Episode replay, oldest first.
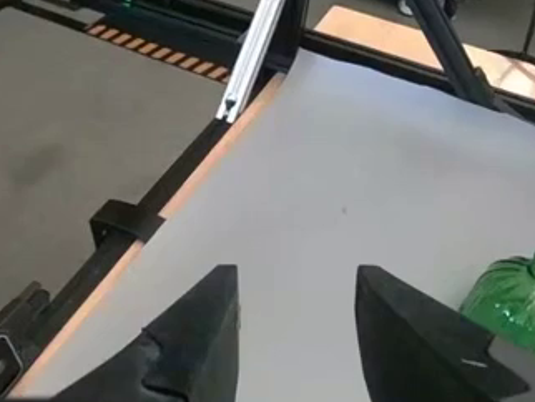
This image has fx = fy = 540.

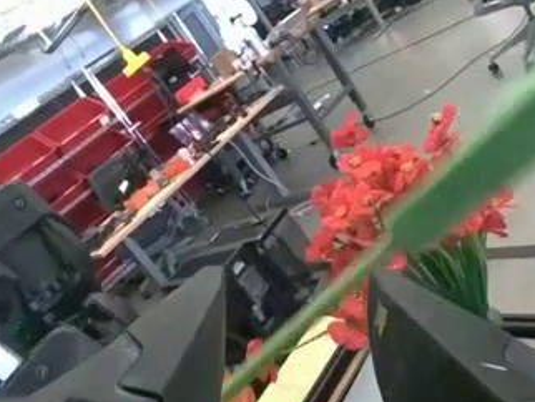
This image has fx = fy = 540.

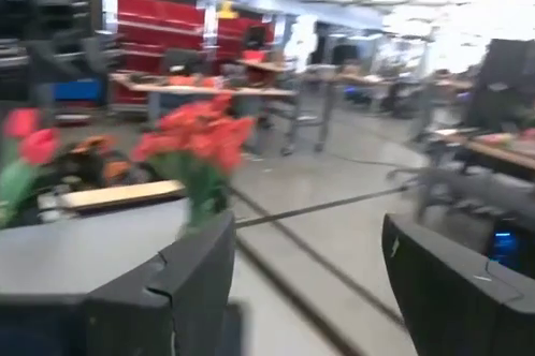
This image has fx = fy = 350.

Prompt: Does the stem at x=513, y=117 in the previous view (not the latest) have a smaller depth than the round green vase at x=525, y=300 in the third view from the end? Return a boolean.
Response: true

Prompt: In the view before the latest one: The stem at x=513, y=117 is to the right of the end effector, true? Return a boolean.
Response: true

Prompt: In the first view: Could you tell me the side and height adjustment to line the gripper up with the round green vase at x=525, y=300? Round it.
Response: right by 16 cm; down by 12 cm

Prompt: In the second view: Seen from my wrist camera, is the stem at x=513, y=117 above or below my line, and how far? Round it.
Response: up by 3 cm

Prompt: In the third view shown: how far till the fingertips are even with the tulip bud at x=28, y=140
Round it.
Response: approx. 28 cm

